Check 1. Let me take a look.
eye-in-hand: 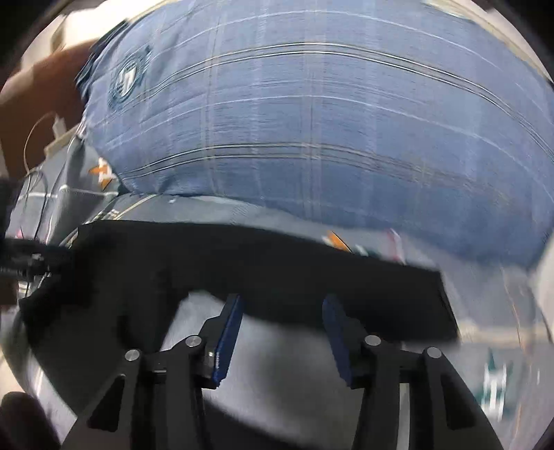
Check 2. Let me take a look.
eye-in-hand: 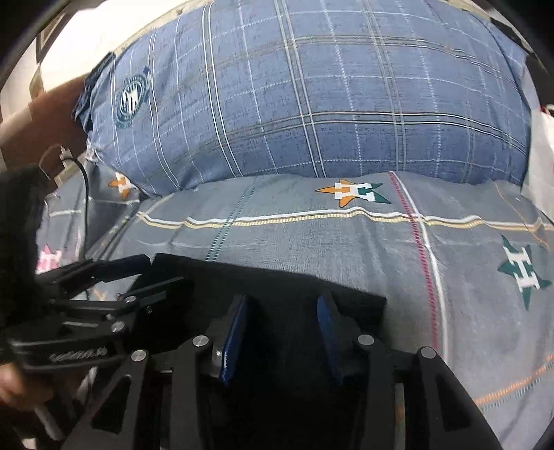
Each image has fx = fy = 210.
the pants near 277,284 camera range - 14.3 centimeters.
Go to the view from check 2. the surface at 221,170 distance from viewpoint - 40.0 centimeters.
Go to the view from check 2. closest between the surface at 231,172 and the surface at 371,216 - The surface at 371,216.
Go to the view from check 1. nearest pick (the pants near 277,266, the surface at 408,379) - The surface at 408,379.
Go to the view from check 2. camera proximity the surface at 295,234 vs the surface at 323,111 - The surface at 295,234.
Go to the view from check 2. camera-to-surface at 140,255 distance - 17.9 centimeters.
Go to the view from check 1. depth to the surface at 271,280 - 20.9 centimeters.
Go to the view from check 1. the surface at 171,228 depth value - 26.8 centimeters.
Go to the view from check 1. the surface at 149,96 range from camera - 27.7 centimeters.
